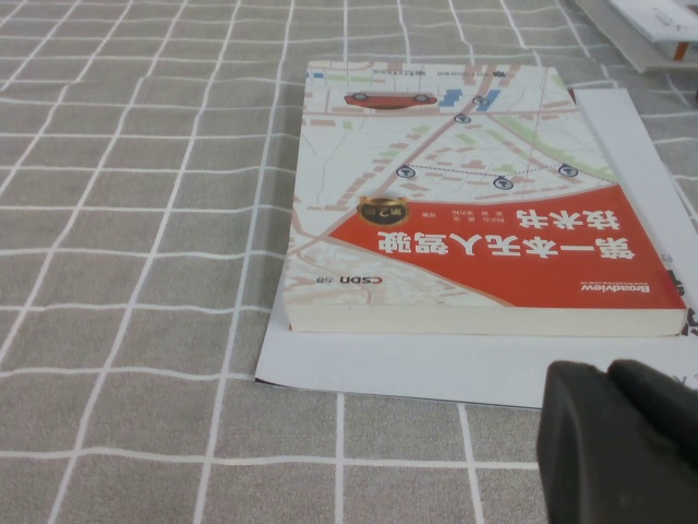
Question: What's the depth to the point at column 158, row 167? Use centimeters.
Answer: 40.3 centimeters

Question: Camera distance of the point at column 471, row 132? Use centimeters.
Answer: 38.7 centimeters

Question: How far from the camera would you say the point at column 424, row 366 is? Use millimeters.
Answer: 277 millimeters

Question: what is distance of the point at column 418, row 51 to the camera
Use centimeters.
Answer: 51.1 centimeters

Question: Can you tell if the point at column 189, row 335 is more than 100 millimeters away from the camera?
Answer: Yes

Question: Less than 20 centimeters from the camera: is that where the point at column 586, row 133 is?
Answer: No

